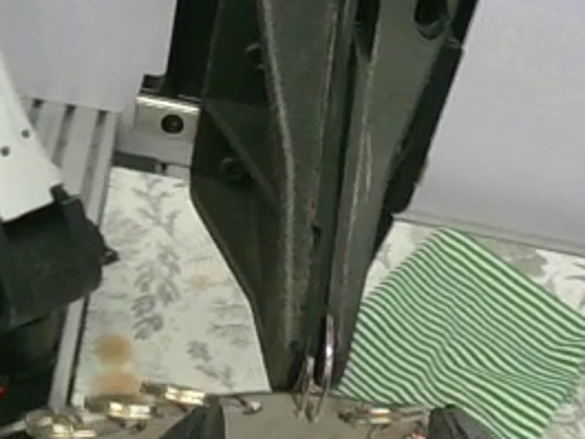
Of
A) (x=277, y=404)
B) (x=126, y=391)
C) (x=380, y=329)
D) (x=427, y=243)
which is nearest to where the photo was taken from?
(x=277, y=404)

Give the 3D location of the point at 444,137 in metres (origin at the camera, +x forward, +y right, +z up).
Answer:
(0.882, 0.154, 0.081)

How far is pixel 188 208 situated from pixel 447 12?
2.040ft

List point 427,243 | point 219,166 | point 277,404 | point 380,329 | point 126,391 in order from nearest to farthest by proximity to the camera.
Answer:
1. point 277,404
2. point 219,166
3. point 126,391
4. point 380,329
5. point 427,243

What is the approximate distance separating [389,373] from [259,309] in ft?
1.727

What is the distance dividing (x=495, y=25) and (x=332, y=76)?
2.157 ft

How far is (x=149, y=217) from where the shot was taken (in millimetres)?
772

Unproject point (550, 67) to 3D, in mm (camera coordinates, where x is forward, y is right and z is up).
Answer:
(826, 245, 143)

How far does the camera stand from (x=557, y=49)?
81.3 cm

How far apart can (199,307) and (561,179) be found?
0.435 m

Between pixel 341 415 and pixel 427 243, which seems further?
pixel 427 243

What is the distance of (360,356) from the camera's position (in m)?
0.701

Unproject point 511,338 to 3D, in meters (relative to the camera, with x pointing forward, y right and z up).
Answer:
(0.764, 0.197, -0.107)

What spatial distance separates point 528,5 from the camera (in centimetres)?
78.3

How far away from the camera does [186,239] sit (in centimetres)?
76.5

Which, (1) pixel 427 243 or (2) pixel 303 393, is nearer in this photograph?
(2) pixel 303 393

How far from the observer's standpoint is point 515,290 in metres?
0.805

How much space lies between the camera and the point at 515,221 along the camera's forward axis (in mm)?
961

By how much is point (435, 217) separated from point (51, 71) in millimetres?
411

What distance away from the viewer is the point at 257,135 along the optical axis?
0.669 ft

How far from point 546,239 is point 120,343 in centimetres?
52.3

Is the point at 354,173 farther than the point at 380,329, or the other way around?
the point at 380,329

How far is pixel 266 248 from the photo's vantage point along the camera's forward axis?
19.1 centimetres
